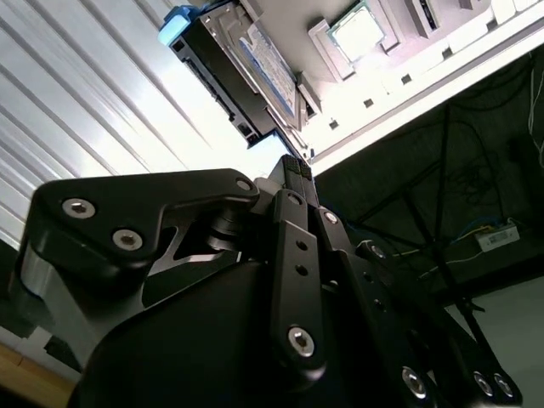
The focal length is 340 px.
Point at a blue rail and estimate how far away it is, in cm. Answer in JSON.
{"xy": [180, 22], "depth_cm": 15.4}
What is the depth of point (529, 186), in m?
1.29
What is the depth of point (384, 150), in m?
1.24
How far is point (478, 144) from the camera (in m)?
1.21
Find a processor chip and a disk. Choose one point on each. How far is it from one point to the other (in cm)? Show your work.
Processor chip: pixel (361, 25), depth: about 27.9 cm
Disk: pixel (256, 71), depth: about 19.8 cm
Offset in the image plane: about 11.0 cm
Depth offset = 27.9 - 19.8 = 8.1 cm
Total distance = sqrt(offset in the image plane^2 + depth offset^2) = sqrt(11.0^2 + 8.1^2) = 13.7 cm
